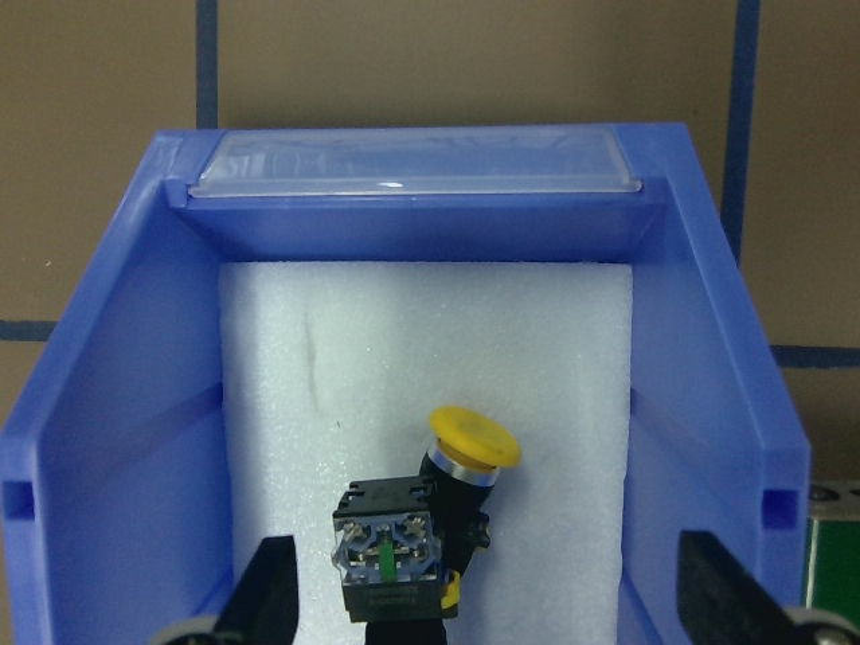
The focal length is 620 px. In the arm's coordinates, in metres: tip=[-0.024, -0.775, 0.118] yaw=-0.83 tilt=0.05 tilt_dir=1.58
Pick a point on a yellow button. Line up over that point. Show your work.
Yellow button: at (470, 436)
Where the gripper would land: (476, 465)
Error right in the picture ≈ -0.002 m
Error up in the picture ≈ 0.011 m
Picture right, in the arm's axes = (cos(yaw), sin(yaw)) = (cos(-0.83), sin(-0.83)) = (0.675, -0.738)
Picture up, in the arm's axes = (-sin(yaw), cos(yaw)) = (0.738, 0.675)
Move = error right × picture right + error up × picture up = -0.002 × (0.675, -0.738) + 0.011 × (0.738, 0.675) = (0.007, 0.009) m
New position = tip + move = (-0.024, -0.775) + (0.007, 0.009) = (-0.017, -0.766) m
Length of the move = √(0.007² + 0.009²) = 0.011 m
Lined up before the move (within 0.02 m)? 0.011 < 0.02, so yes
